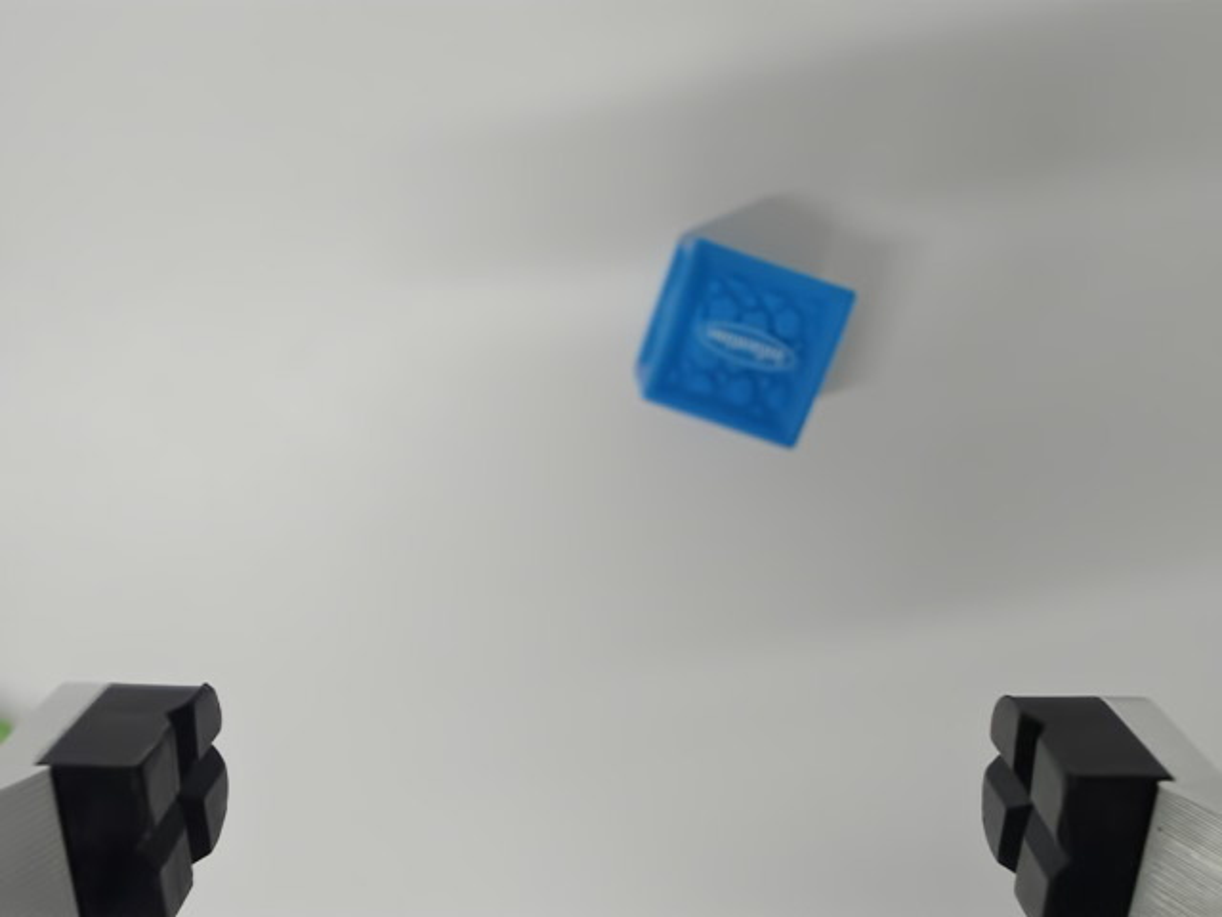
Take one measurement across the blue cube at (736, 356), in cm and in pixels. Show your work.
True size ≈ 5.3 cm
Endpoints: (714, 420), (770, 262)
Apparent size = √((770 − 714)² + (420 − 262)²) = 168 px
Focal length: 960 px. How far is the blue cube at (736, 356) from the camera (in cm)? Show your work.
Distance = focal length × true size ÷ apparent size = 960 × 5.3 ÷ 168 = 30.3 cm
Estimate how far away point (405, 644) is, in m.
0.382
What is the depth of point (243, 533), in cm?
36.9
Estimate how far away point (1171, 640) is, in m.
0.390
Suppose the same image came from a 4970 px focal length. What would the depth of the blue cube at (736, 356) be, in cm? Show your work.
Distance = focal length × true size ÷ apparent size = 4970 × 5.3 ÷ 168 = 156.8 cm
